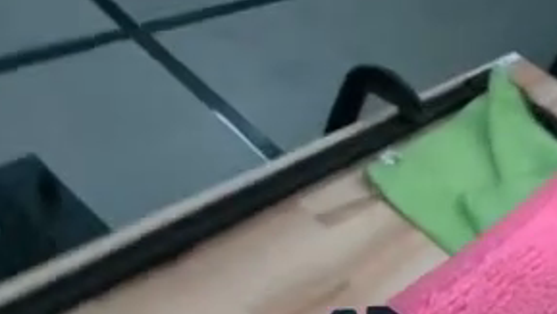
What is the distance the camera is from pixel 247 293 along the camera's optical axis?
18.84 inches

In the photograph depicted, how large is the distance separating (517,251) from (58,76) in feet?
6.519

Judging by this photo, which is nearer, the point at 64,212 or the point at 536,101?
the point at 536,101

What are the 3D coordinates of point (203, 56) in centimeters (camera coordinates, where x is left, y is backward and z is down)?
(25.5, -220.8, -33.7)

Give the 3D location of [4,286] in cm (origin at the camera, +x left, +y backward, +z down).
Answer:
(18.8, -42.8, 9.0)

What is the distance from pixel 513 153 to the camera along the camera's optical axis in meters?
0.683

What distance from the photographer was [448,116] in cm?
73.2

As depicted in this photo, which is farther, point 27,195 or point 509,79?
point 27,195

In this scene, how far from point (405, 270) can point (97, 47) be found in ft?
5.898

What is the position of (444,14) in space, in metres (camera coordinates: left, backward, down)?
(-0.754, -2.885, -0.637)

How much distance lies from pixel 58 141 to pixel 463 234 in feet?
4.640

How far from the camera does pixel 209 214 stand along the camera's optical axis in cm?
51.5

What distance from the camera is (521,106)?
0.735 meters

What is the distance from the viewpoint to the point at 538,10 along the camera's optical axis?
3.166 meters

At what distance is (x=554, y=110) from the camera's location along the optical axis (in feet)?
2.606

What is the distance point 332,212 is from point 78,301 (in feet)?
0.778

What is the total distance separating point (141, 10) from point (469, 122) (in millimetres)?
1843

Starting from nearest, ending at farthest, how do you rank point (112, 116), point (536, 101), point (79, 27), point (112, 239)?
point (112, 239) → point (536, 101) → point (112, 116) → point (79, 27)

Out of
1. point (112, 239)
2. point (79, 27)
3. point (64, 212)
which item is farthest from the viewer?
point (79, 27)

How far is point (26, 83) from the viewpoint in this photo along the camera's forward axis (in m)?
1.912

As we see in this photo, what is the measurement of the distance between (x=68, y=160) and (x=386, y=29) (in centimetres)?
148.0

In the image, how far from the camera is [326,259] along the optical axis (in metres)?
0.525

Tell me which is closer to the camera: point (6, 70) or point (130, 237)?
point (130, 237)
